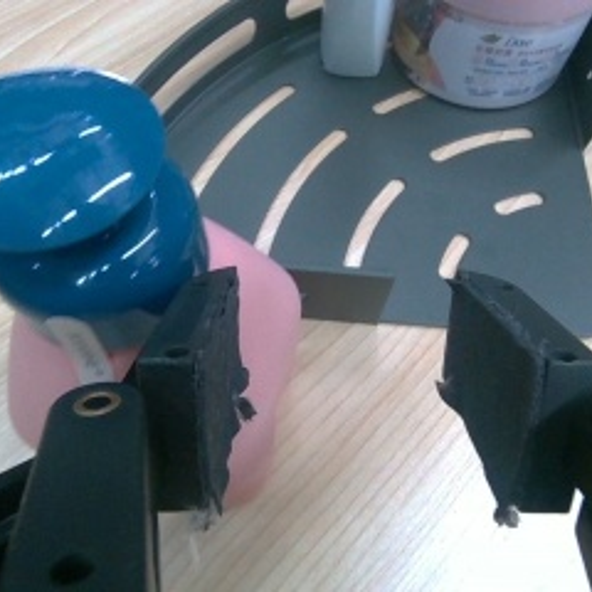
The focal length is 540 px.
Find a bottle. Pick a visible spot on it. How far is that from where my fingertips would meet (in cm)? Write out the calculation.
Where the fingertips would meet: at (342, 332), depth ≈ 11.4 cm
Bottle: at (482, 50), depth ≈ 24.3 cm
Forward = object depth - fingertip depth = 24.3 - 11.4 = 12.9 cm
Right of the fingertips ≈ 7.5 cm
Down from the fingertips ≈ -12.0 cm
Distance = √(forward² + right² + down²) = √(12.9² + 7.5² + (-12.0)²) = 19.1 cm
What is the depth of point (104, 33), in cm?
30.0
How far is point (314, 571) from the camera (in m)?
0.181
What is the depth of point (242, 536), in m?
0.185
